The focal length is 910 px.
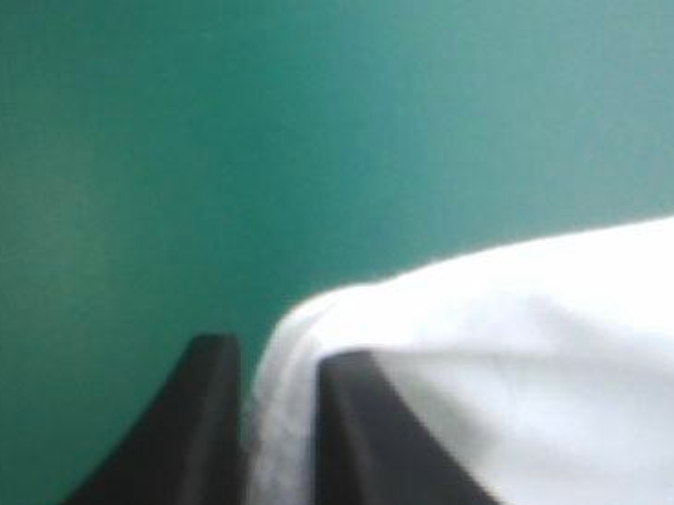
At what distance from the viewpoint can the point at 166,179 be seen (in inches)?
10.37

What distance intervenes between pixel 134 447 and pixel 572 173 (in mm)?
180

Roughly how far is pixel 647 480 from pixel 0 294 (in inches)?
6.87

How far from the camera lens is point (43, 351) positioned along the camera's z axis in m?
0.251

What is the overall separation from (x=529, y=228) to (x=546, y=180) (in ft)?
0.047

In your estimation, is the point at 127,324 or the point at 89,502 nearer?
the point at 89,502

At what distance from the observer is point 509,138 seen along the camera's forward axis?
0.250 meters

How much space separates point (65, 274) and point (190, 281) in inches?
1.50

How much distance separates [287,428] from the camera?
10.8cm

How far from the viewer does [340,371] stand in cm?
10.5

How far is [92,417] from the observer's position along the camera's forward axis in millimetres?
242

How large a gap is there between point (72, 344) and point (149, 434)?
16.9cm

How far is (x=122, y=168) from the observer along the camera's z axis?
26.7 cm

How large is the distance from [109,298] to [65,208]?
33mm

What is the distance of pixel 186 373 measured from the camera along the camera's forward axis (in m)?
0.104

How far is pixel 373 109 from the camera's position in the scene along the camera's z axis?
0.260m

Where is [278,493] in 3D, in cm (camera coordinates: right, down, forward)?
(-0.7, 2.8, 11.0)

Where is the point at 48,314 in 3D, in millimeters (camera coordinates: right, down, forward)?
(-81, 18, 255)

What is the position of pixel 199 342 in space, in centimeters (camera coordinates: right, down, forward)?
(-1.7, 1.1, 11.4)

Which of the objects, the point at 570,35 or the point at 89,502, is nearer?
the point at 89,502
